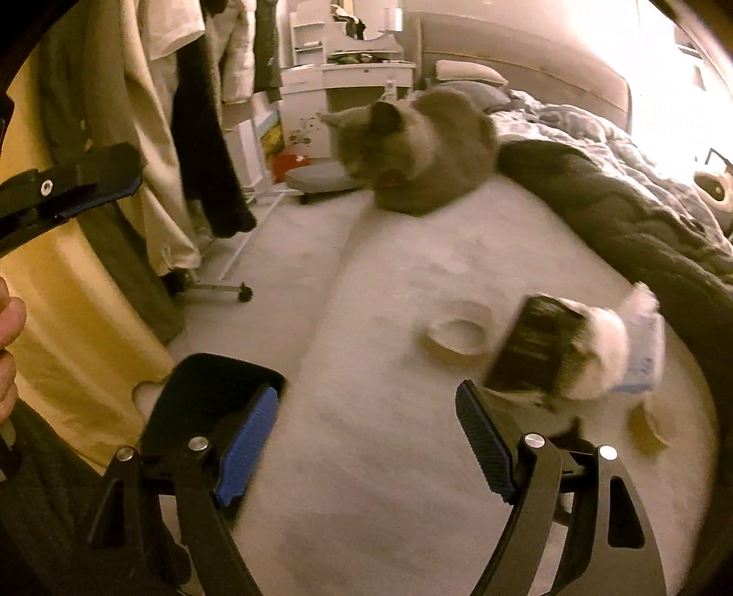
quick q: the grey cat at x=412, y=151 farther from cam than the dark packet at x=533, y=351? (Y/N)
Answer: Y
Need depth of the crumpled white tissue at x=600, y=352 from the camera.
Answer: 12.5 centimetres
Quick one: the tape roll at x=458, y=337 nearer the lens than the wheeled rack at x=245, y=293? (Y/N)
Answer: Y
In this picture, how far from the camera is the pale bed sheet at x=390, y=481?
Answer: 13.5 centimetres
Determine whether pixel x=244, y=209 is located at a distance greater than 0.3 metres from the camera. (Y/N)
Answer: Y
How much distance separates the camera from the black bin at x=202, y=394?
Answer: 33.8 centimetres
